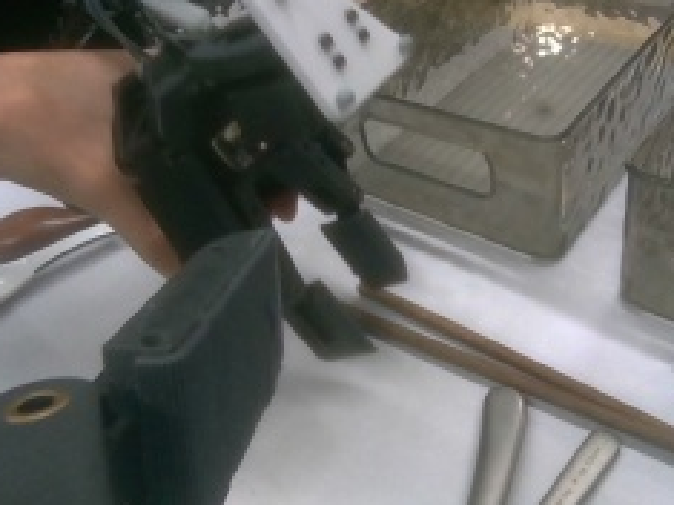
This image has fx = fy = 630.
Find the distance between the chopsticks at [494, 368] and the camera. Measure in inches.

10.5

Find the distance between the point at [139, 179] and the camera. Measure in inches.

8.4

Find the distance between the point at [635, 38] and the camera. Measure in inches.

17.5

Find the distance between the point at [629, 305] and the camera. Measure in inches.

10.9

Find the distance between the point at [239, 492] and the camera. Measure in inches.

10.2

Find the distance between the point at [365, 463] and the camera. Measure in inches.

10.0

